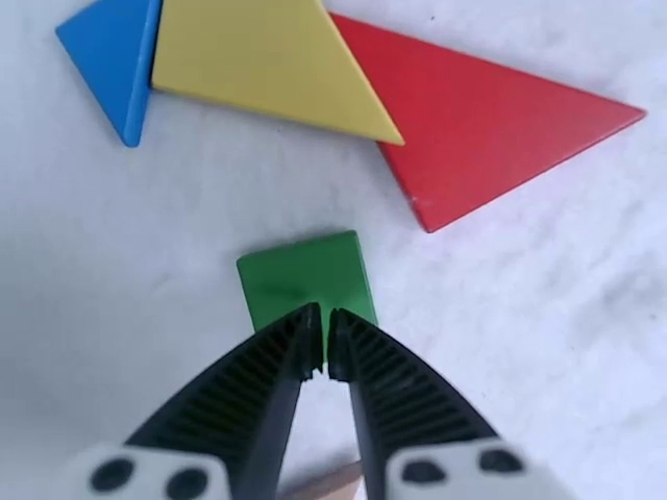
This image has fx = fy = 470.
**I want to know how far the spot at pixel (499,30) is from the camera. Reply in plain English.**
Seen from the camera, the spot at pixel (499,30) lies at a depth of 13.1 cm.

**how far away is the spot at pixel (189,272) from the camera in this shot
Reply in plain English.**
Seen from the camera, the spot at pixel (189,272) lies at a depth of 13.7 cm.

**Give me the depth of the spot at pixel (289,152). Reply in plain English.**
The camera is separated from the spot at pixel (289,152) by 13.3 cm.

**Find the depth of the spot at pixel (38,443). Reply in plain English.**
Seen from the camera, the spot at pixel (38,443) lies at a depth of 14.2 cm.

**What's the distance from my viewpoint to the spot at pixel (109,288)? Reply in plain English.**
The spot at pixel (109,288) appears at a camera distance of 13.7 cm.

